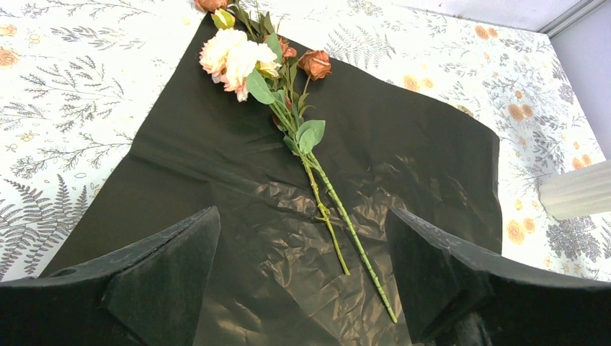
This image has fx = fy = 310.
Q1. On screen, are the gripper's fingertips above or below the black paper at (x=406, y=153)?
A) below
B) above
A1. A)

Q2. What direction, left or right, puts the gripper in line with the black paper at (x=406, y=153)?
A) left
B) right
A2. B)

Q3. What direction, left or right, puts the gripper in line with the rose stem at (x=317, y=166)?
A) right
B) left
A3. A)

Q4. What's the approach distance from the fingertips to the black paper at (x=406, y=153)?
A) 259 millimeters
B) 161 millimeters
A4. A)

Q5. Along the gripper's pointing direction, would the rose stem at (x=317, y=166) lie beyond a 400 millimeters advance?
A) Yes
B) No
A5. B)

